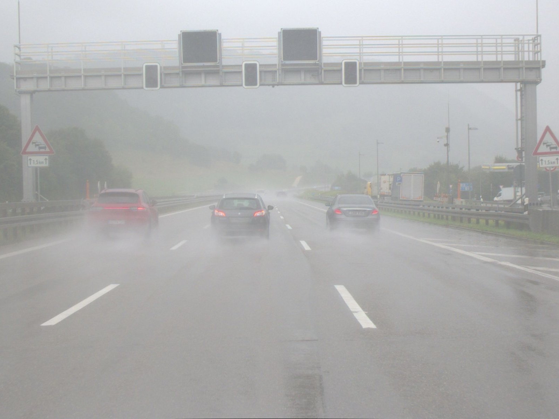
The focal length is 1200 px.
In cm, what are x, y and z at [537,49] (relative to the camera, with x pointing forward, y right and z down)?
(4502, 970, -596)

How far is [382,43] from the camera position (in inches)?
1751

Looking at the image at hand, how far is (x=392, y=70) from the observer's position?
1774 inches

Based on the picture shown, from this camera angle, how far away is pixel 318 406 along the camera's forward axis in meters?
44.9

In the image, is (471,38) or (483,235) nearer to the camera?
(483,235)

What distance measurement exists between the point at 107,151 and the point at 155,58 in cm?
516

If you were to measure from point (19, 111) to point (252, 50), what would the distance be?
9.27m

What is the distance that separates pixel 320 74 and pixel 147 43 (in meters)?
6.57

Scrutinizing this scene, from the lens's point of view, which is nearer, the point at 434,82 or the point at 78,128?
the point at 78,128

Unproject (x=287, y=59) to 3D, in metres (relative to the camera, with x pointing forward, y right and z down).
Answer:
(44.71, 0.29, -5.56)

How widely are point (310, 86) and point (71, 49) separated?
30.3 ft

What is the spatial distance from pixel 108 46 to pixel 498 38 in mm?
14628

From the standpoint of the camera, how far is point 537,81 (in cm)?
4512

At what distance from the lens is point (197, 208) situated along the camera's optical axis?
147 ft

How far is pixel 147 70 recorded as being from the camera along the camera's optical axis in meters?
44.9

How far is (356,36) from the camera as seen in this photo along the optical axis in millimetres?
44583

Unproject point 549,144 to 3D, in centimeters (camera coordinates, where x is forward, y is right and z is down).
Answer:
(4124, 929, -224)

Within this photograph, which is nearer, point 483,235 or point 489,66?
point 483,235

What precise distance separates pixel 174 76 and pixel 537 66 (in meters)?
13.7

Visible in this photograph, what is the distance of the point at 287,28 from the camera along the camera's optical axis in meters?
44.6

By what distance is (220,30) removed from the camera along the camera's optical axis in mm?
44554
